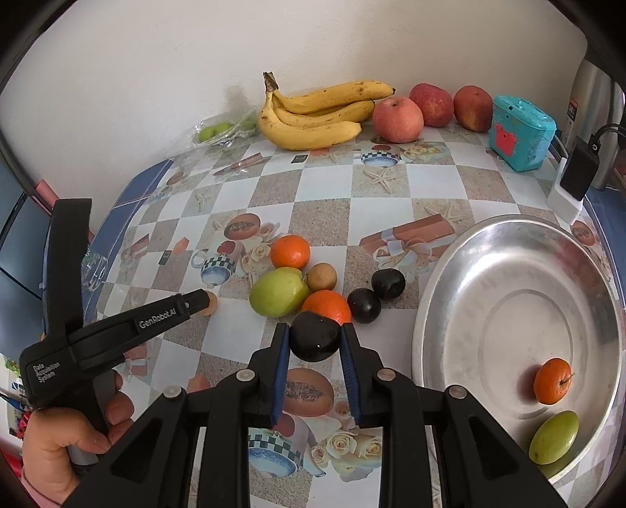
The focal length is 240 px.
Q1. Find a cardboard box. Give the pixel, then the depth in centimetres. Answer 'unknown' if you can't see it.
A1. unknown

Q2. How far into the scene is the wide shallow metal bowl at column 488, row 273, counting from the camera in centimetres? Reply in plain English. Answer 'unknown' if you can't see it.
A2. The wide shallow metal bowl at column 488, row 273 lies at roughly 16.7 centimetres from the camera.

